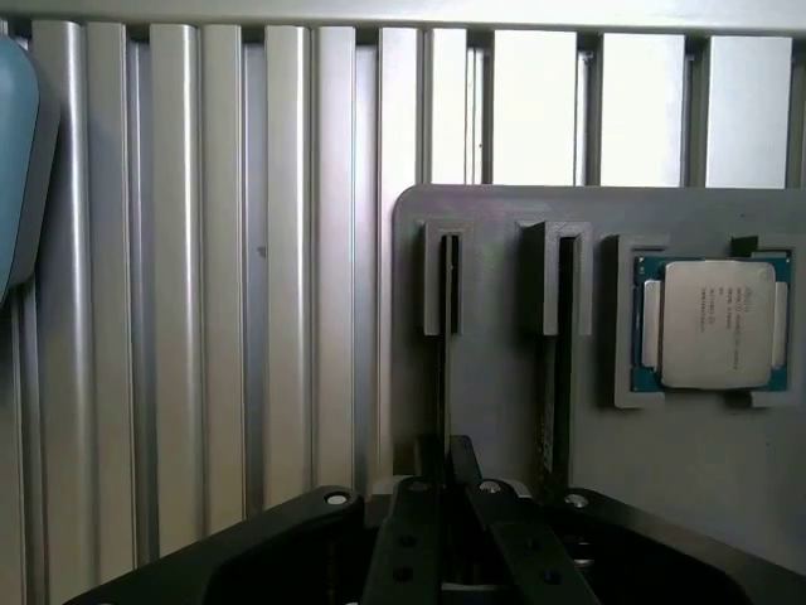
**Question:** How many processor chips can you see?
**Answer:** I can see one processor chip.

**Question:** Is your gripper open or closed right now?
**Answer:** My gripper looks closed or nearly closed, with its fingers close together around a thin upright item.

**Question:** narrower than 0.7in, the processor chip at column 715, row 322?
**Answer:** No.

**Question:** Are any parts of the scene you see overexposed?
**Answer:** Yes, the metal slats near the top right are washed out to nearly white.

